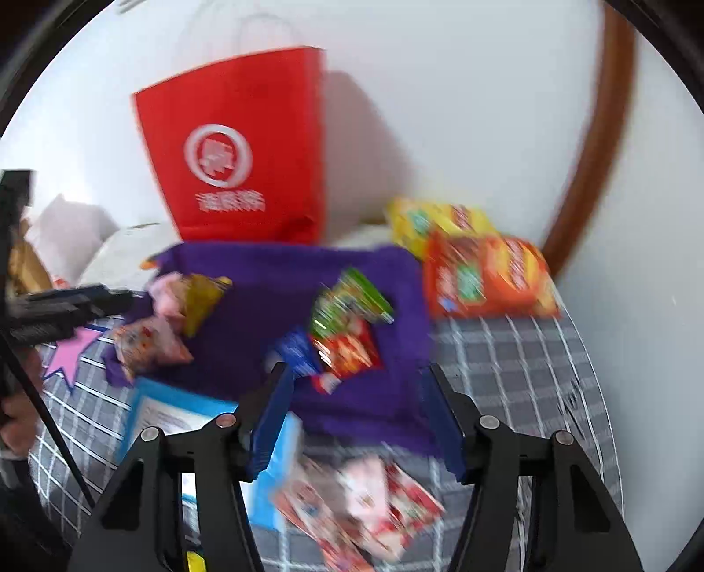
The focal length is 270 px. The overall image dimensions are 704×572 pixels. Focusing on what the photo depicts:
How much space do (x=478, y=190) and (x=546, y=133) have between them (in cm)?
17.5

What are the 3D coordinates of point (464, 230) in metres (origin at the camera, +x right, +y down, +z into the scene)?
(0.154, -0.098, 0.356)

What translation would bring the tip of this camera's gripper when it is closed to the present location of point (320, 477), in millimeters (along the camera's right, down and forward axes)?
(-30, 104, 51)

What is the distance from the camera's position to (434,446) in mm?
205

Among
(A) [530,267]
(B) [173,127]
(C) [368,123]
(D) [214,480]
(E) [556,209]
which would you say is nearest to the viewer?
(D) [214,480]

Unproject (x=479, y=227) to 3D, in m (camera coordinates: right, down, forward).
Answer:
(0.185, -0.108, 0.368)

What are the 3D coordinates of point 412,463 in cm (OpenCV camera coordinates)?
(4.9, 14.6, 20.7)

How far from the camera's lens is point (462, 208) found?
425 mm

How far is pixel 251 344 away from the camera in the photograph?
27.7cm

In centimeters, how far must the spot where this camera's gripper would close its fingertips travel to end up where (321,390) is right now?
12.9

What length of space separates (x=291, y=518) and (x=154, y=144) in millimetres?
402

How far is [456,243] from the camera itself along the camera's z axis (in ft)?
0.996

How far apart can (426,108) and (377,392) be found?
37.7 cm

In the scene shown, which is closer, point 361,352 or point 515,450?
point 515,450

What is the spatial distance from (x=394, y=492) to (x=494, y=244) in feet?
0.965

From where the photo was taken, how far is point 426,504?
17.2cm

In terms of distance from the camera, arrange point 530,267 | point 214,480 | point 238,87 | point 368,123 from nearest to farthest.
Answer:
point 214,480 < point 238,87 < point 530,267 < point 368,123

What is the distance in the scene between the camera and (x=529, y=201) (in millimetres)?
415

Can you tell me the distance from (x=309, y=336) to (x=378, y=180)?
279 mm

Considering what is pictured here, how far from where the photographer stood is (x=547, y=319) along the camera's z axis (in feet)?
1.035

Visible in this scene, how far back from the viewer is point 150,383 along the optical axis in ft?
0.594

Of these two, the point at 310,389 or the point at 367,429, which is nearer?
the point at 367,429

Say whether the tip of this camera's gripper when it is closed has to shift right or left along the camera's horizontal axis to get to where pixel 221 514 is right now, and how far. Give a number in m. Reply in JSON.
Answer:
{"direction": "left", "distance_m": 0.030}

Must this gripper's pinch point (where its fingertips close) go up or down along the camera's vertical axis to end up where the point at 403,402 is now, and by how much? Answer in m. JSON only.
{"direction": "down", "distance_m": 0.052}

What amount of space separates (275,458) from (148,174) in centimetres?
51.6

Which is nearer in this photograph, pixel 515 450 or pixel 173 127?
pixel 515 450

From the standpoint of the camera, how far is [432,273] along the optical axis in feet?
0.988
